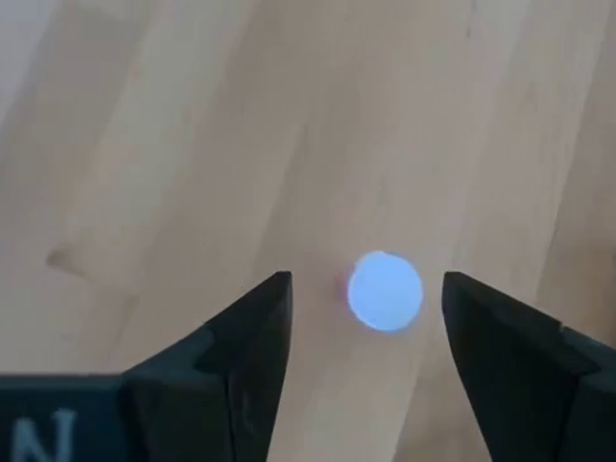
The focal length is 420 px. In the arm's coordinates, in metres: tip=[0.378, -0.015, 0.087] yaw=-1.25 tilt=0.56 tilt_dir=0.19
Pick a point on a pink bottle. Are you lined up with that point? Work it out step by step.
Pink bottle: at (383, 291)
Spot straight below the gripper: (345, 303)
Offset right in the picture: about 0.013 m
Offset up in the picture: about 0.004 m
Picture right, in the arm's axes = (cos(yaw), sin(yaw)) = (cos(-1.25), sin(-1.25)) = (0.315, -0.949)
Picture up, in the arm's axes = (-sin(yaw), cos(yaw)) = (0.949, 0.315)
Move = offset right * picture right + offset up * picture up = 0.013 * (0.315, -0.949) + 0.004 * (0.949, 0.315) = (0.008, -0.011) m
Goal = tip + move = (0.378, -0.015) + (0.008, -0.011) = (0.386, -0.026) m
Length of the move = sqrt(0.008^2 + (-0.011)^2) = 0.014 m
Lined up (within 0.02 m)? 0.014 < 0.02, so yes
